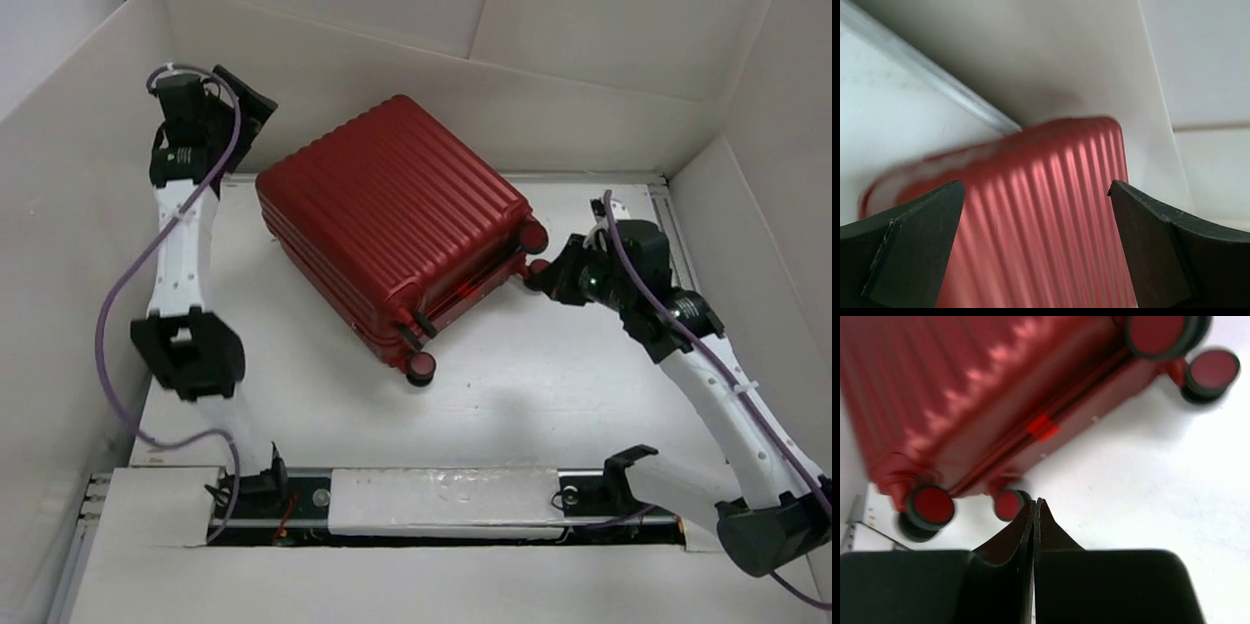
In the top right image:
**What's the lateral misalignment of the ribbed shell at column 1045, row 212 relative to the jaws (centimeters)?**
right: 0.4cm

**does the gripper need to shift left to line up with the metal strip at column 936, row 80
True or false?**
true

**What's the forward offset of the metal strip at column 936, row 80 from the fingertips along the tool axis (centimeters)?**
around 32.2cm

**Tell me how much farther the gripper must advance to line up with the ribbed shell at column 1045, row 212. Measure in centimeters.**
around 6.7cm

